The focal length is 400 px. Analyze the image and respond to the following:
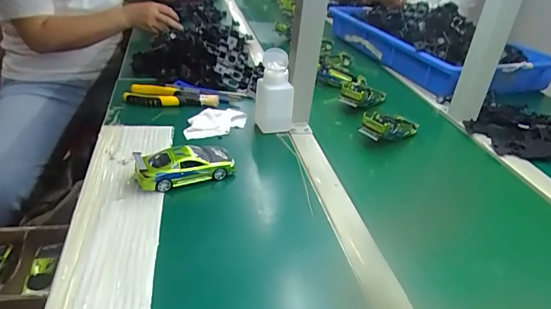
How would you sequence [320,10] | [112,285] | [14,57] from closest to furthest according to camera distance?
[112,285] → [320,10] → [14,57]

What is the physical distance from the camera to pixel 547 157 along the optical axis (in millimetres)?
665

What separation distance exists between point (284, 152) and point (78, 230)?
12.02 inches

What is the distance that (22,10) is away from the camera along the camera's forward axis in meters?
0.98

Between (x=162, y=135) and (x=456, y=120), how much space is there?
0.54 metres

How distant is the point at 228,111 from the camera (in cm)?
70.4

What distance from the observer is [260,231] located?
18.74 inches

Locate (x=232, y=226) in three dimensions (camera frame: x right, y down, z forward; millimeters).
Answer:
(-54, 89, 493)

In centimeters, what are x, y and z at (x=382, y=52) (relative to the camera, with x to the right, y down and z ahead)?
(27.5, -26.4, 102.9)

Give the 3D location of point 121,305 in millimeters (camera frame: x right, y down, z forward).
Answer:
(-141, 138, 363)

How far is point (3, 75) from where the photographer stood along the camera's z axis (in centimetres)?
111.8

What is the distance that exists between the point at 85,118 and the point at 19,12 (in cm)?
33.5

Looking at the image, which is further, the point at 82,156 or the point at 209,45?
the point at 82,156

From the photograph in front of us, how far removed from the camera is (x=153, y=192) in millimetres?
510

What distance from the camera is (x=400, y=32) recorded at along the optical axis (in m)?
0.95

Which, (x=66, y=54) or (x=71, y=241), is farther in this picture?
(x=66, y=54)

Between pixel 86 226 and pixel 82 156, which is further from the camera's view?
pixel 82 156

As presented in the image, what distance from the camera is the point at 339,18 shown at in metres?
1.21

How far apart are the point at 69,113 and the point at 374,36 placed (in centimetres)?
90.2

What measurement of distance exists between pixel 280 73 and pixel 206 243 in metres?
0.30

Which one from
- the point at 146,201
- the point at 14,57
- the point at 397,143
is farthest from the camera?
the point at 14,57

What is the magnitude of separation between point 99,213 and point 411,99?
686 mm

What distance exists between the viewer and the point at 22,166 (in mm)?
984
